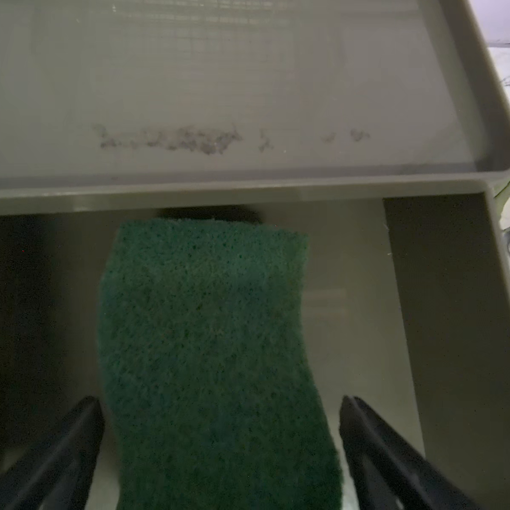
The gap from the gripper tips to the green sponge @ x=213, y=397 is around 12 mm.
